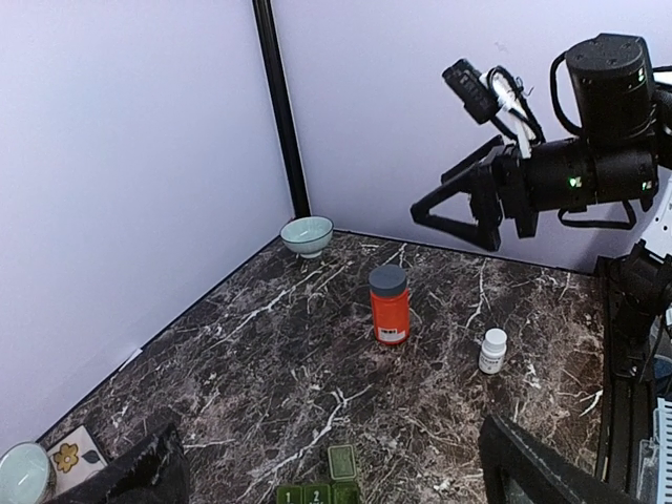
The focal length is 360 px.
Q: Find the distance between the small white pill bottle at (494, 349) and the camera.
(A) 155 cm
(B) 80 cm
(C) 41 cm
A: (C) 41 cm
Q: I need the actual distance from the small white pill bottle at (494, 349) to the pale round bowl at (307, 235), not the on-screen one.
(A) 23 cm
(B) 12 cm
(C) 47 cm
A: (C) 47 cm
Q: open gripper how much for the pale round bowl at (307, 235)?
(A) 10 cm
(B) 21 cm
(C) 15 cm
A: (A) 10 cm
